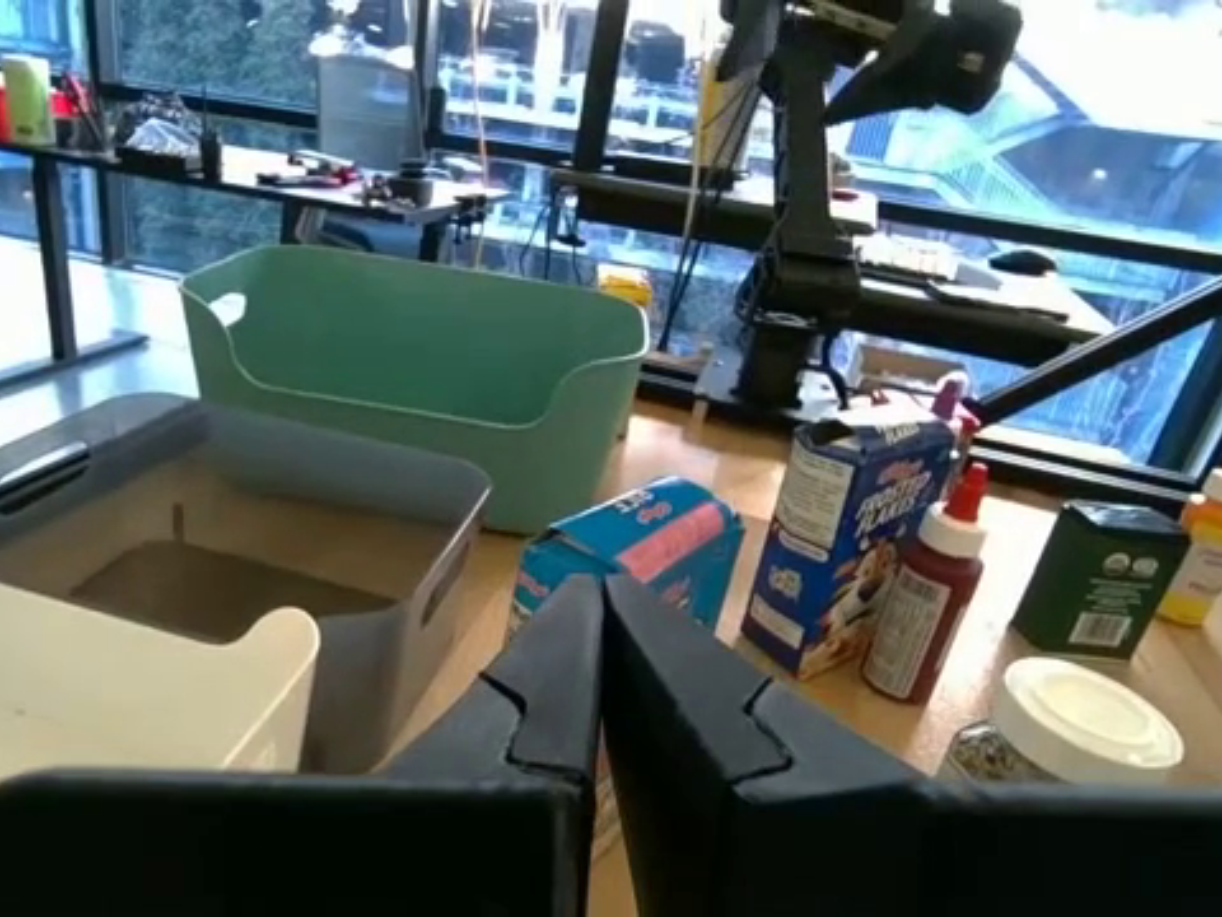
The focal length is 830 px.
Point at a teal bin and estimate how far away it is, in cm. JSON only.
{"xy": [472, 365], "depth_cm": 61.1}
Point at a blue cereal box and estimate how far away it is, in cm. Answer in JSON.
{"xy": [869, 469], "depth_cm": 36.2}
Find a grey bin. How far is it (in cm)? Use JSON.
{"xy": [189, 513], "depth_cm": 44.1}
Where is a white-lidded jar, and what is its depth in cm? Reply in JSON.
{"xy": [1073, 729], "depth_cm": 22.1}
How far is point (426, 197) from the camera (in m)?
2.112
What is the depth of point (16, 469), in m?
0.345
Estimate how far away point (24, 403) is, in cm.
249.0
